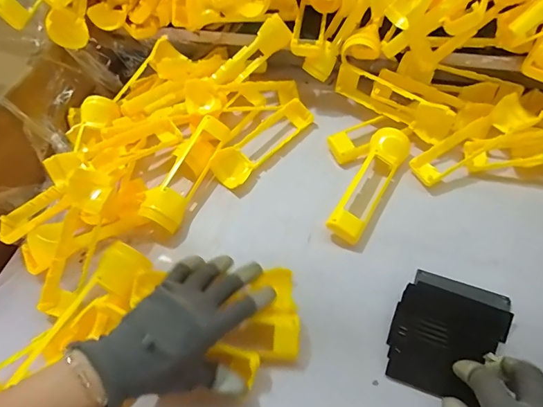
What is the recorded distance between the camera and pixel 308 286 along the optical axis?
1.419ft

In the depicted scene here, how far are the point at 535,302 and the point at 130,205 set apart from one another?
476 millimetres

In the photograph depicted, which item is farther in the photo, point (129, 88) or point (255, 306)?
point (129, 88)

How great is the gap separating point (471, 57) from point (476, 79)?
0.098ft

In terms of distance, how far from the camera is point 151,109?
566mm

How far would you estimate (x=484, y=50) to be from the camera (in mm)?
515

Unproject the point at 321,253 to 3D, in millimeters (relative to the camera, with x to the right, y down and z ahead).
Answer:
(59, 59, 456)

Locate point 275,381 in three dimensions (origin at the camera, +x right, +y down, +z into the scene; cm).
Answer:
(0.4, 17.4, 38.1)

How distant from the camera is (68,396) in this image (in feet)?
0.921

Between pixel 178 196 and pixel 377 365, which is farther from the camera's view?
pixel 178 196

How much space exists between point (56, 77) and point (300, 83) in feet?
1.175

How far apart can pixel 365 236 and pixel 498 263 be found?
0.142 m

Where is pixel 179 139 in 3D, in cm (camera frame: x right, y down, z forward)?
(-12.6, -8.8, 53.8)

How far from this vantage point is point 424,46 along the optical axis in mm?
483

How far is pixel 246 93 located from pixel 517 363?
0.466 metres

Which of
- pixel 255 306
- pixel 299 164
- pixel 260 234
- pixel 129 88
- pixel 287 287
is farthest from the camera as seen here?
pixel 129 88

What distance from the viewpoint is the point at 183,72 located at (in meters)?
0.581

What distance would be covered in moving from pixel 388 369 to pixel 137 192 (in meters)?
0.364

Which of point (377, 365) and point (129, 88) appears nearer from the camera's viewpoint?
point (377, 365)

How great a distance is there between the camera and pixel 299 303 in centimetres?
41.9

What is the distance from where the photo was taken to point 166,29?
2.033 ft

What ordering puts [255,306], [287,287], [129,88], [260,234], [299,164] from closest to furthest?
[255,306] → [287,287] → [260,234] → [299,164] → [129,88]

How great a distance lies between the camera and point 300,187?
0.513 metres
